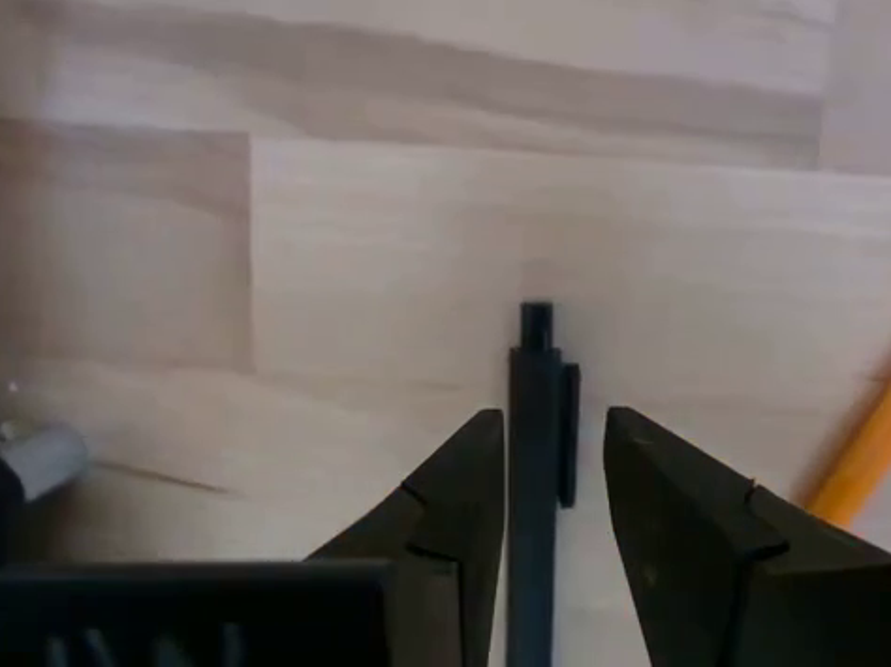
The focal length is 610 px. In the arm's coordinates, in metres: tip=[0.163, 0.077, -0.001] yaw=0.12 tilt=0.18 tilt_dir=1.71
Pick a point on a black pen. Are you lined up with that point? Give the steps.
Black pen: pixel (534, 423)
Going straight down, the gripper lands at: (546, 425)
Error right in the picture ~ -0.002 m
Error up in the picture ~ 0.000 m
Picture right, in the arm's axes = (cos(yaw), sin(yaw)) = (cos(0.12), sin(0.12)) = (0.993, 0.120)
Picture up, in the arm's axes = (-sin(yaw), cos(yaw)) = (-0.120, 0.993)
Move = error right * picture right + error up * picture up = -0.002 * (0.993, 0.120) + 0.000 * (-0.120, 0.993) = (-0.002, 0.000) m
New position = tip + move = (0.163, 0.077) + (-0.002, 0.000) = (0.161, 0.077) m
Distance to move = sqrt((-0.002)**2 + 0.000**2) = 0.002 m
Lined up (within 0.02 m)? 0.002 < 0.02, so yes
